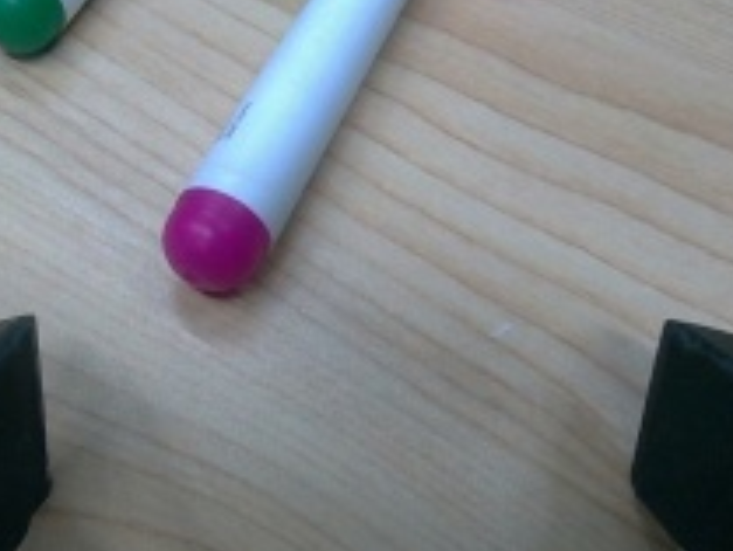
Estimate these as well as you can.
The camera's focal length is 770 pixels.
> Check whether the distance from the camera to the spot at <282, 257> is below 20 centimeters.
yes
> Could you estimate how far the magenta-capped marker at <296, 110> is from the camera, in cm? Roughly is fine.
Depth: 12 centimeters.
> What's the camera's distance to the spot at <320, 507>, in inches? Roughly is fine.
Somewhere near 4 inches.
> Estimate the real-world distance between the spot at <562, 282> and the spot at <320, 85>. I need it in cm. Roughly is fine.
approx 5 centimeters
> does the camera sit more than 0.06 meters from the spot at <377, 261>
yes
